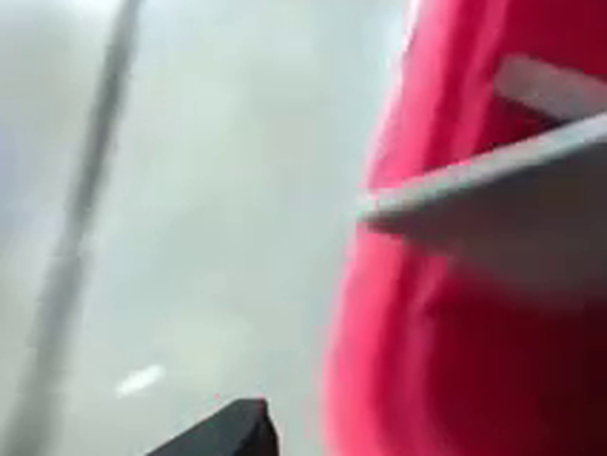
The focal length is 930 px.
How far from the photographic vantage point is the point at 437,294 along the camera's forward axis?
23.3 cm

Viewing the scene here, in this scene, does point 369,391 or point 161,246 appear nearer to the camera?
point 369,391

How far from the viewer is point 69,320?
1.86 m

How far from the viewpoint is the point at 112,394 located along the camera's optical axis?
5.752ft

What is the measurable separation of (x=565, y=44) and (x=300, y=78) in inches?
53.18

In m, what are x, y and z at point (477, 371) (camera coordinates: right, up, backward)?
(0.047, -0.039, -0.242)

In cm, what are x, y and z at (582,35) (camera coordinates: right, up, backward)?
(7.9, 5.4, -25.7)

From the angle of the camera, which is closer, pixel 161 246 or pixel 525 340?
pixel 525 340

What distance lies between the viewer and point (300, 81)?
5.197ft

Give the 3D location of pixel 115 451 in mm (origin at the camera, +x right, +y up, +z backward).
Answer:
(-340, -413, -1724)

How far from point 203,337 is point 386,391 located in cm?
142.0

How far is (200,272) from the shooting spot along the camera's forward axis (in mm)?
1659

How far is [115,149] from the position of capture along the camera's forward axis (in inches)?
73.15

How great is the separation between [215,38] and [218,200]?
30.5 cm

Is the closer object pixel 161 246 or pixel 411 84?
pixel 411 84

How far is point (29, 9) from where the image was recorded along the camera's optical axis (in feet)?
6.91

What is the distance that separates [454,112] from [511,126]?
0.02m

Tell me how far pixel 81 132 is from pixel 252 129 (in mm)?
464

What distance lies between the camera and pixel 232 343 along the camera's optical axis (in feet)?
5.21

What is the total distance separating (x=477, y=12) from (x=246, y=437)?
0.16 m

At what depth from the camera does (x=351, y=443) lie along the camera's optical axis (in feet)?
0.75
